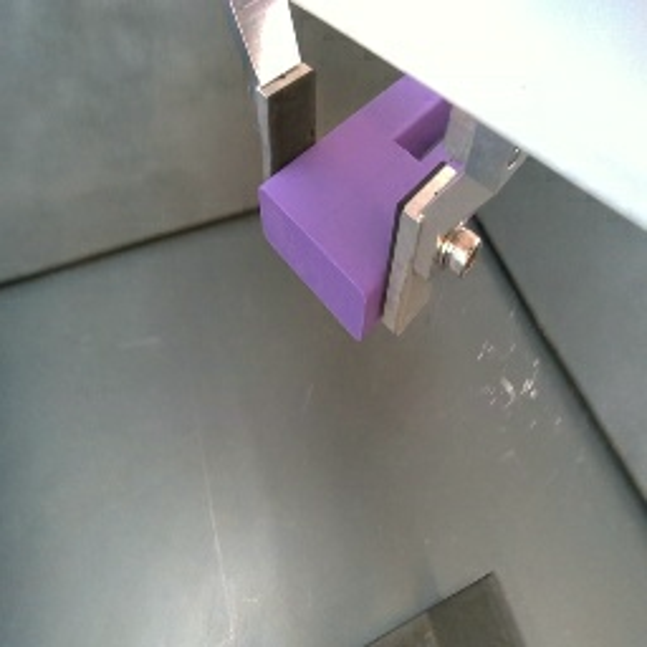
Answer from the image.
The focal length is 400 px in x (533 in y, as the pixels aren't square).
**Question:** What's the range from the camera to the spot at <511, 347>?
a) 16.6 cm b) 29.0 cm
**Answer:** b

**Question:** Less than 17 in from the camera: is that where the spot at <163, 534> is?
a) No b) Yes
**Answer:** b

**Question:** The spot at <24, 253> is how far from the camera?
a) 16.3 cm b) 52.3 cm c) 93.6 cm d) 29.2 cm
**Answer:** d

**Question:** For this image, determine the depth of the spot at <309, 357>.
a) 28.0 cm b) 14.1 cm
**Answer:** a

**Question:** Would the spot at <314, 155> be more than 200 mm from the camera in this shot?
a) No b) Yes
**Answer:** a

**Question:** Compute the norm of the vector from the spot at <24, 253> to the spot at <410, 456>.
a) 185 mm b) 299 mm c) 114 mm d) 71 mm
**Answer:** b

